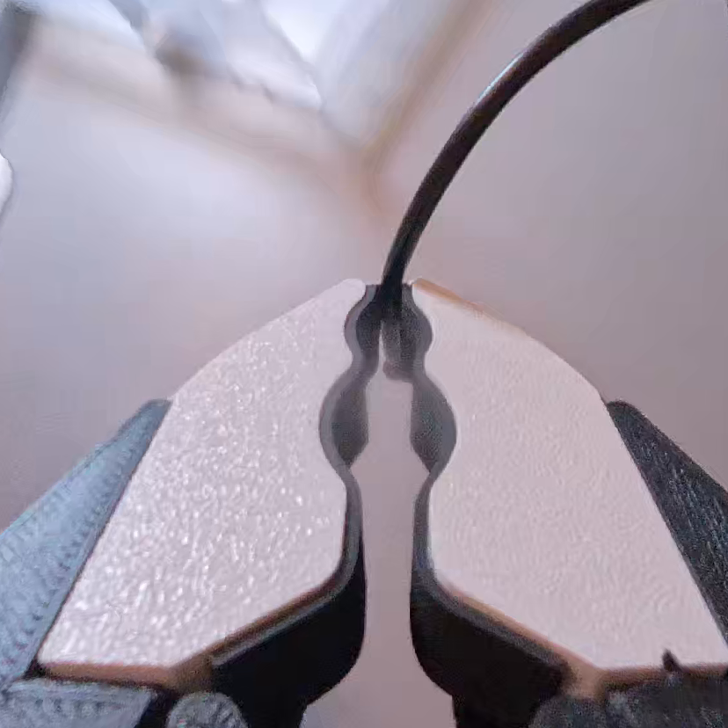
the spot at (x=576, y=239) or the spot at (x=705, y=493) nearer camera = the spot at (x=705, y=493)
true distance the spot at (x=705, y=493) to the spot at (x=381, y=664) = 10.4 inches
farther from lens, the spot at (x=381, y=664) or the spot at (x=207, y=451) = the spot at (x=381, y=664)
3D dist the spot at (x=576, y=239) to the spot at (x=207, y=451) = 11.7 inches
